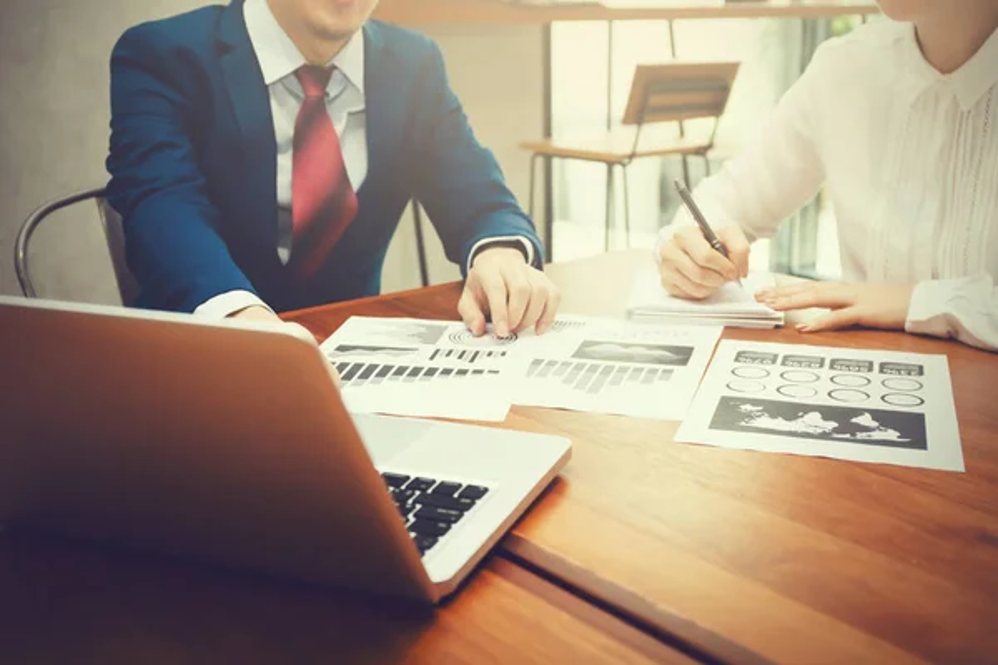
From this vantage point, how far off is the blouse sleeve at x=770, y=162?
6.8 ft
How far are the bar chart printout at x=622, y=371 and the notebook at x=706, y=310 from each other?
0.7 ft
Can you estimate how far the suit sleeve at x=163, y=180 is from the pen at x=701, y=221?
2.4 ft
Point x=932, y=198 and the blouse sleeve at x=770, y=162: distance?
0.9 ft
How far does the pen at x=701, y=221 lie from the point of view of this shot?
5.5 ft
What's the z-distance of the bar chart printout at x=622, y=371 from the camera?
4.8 ft
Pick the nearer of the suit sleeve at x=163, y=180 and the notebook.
the notebook
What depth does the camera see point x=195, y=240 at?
5.7 ft
